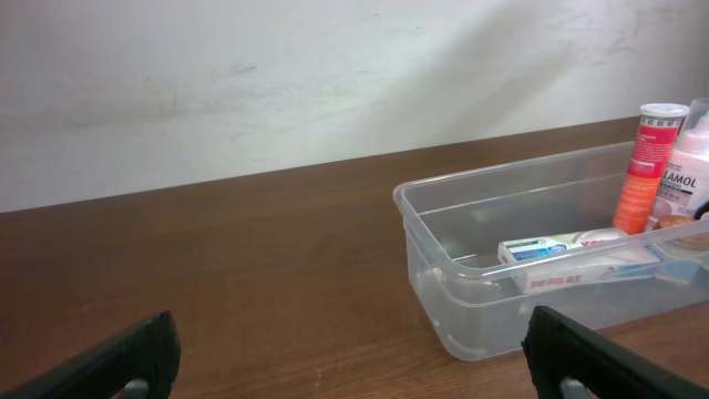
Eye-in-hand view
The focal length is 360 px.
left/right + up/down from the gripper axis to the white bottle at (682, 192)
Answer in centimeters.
Right 31.2 cm, then down 7.0 cm.
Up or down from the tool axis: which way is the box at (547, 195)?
Down.
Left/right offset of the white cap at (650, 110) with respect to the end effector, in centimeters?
Right 26.7 cm.
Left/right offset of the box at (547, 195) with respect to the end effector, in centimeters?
Right 19.9 cm.
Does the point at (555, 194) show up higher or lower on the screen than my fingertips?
Higher.
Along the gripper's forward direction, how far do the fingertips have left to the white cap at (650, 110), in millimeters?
256 mm.
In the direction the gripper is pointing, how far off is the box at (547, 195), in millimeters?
265 mm.
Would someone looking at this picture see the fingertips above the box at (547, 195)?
No.
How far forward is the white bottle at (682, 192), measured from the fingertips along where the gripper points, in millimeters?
239 mm.
